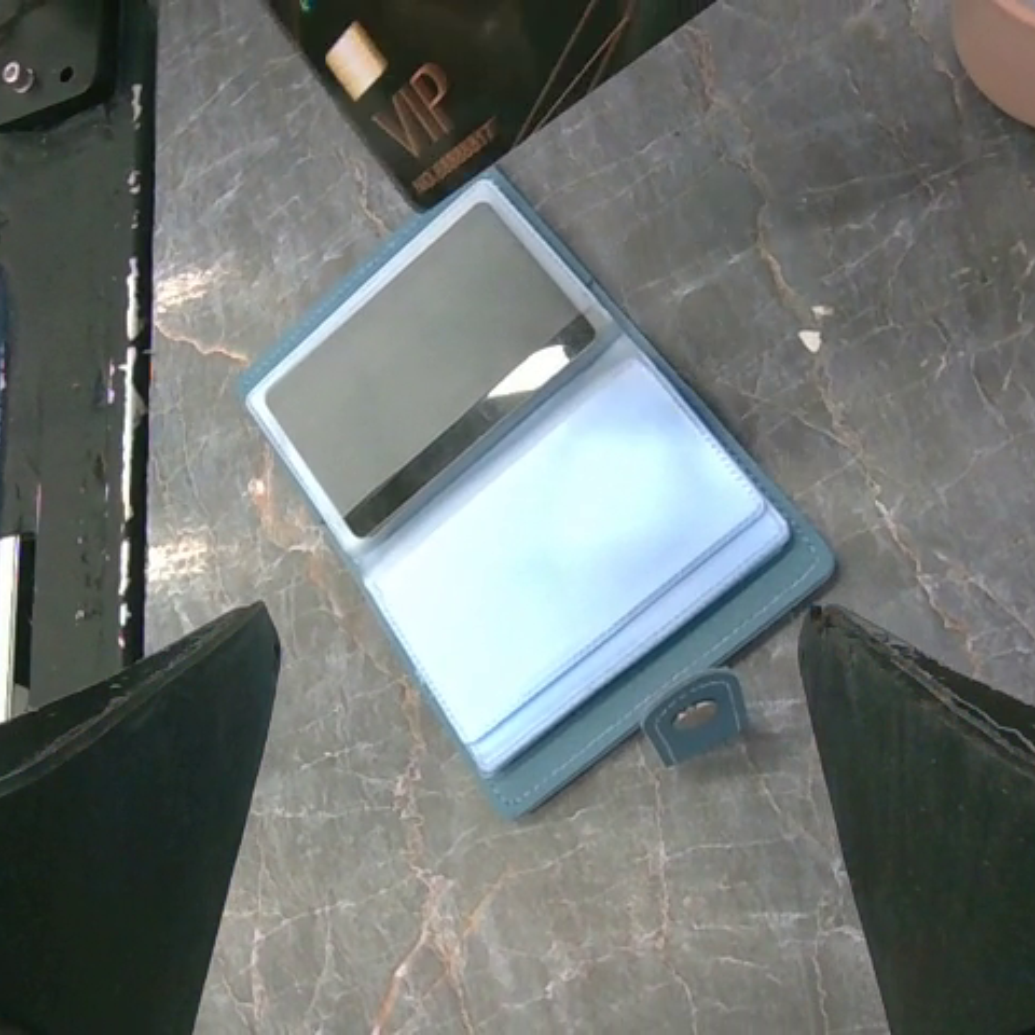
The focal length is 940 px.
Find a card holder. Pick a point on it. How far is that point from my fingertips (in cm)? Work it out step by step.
Where the fingertips would meet: at (535, 625), depth: about 15.0 cm
Card holder: at (591, 555), depth: about 23.0 cm
Ahead = object depth - fingertip depth = 23.0 - 15.0 = 8.0 cm
Right of the fingertips: about 1.3 cm
Down from the fingertips: about -0.8 cm
Total distance = sqrt(ahead^2 + right^2 + down^2) = sqrt(8.0^2 + 1.3^2 + (-0.8)^2) = 8.1 cm
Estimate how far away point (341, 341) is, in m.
0.26
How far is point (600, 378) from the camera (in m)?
0.24
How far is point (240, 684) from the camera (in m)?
0.13
